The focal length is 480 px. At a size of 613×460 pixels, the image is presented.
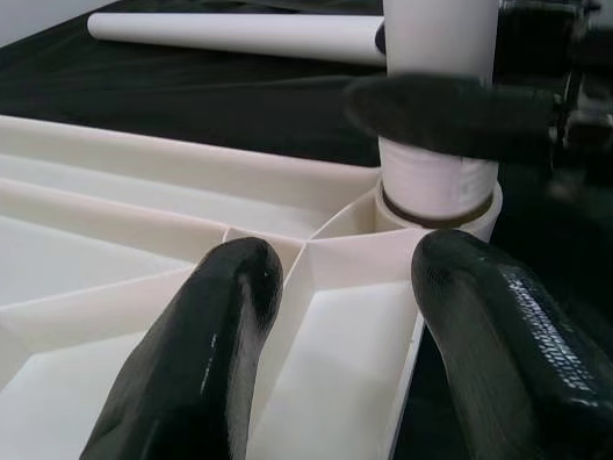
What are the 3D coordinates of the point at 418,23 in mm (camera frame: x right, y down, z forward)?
(34, -63, 139)

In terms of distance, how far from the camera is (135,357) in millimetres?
67

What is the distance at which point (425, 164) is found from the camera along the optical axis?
166mm

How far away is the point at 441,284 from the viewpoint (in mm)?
84

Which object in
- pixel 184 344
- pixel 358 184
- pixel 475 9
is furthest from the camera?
pixel 358 184

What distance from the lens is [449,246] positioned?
86 mm

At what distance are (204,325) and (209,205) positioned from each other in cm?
16.6

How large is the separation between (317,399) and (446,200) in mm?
85

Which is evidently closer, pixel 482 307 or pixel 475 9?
pixel 482 307

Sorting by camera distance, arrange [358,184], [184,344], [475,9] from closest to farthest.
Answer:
[184,344] → [475,9] → [358,184]

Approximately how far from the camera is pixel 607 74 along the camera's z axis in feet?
0.416

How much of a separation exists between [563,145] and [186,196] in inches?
6.55

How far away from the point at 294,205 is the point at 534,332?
165 millimetres

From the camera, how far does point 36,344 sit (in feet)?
0.568

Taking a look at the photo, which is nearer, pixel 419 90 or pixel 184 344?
pixel 184 344

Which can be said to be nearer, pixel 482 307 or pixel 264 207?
pixel 482 307

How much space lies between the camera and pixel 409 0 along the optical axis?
13.7 centimetres

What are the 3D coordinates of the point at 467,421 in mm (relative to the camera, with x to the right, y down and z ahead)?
(25, 30, 74)

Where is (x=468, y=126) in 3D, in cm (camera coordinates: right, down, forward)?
(4.9, -3.1, 13.9)

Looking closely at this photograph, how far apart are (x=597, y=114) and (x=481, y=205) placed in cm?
5.8

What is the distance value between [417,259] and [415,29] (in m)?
0.082

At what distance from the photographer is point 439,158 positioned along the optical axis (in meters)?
0.164

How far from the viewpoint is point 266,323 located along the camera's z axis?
3.52 inches
